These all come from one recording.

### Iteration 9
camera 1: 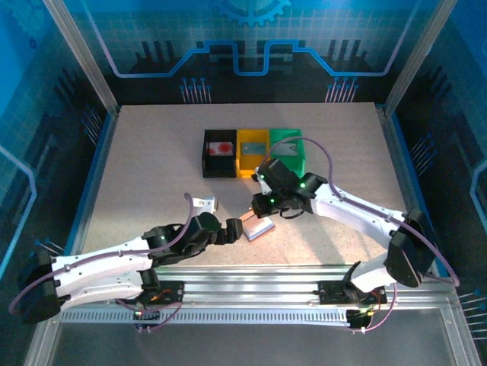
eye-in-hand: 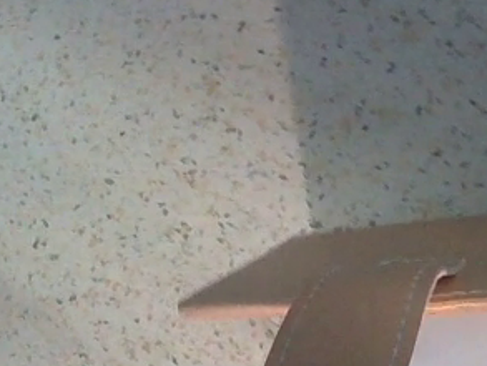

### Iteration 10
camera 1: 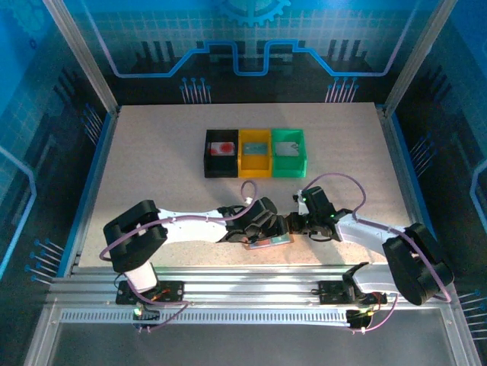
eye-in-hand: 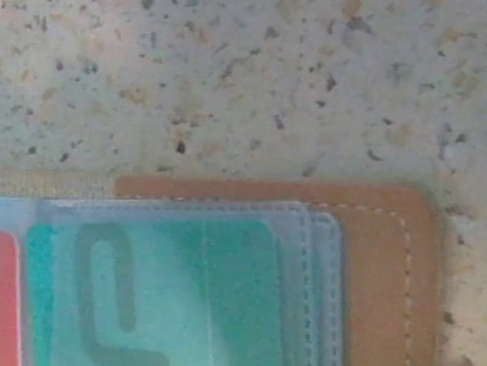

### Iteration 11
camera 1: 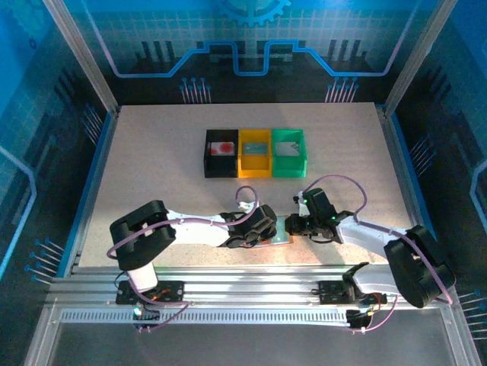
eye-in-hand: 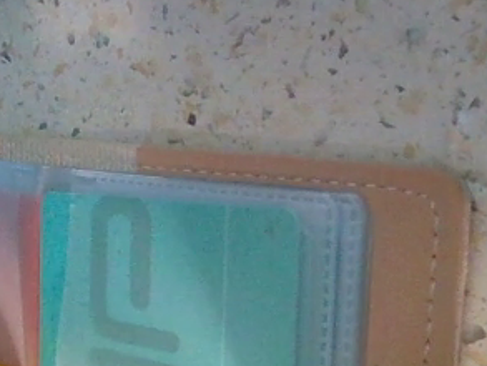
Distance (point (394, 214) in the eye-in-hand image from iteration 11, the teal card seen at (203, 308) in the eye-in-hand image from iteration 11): 3 cm
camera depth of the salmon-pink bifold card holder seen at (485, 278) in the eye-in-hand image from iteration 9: 15 cm
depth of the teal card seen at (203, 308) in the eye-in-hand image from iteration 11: 10 cm
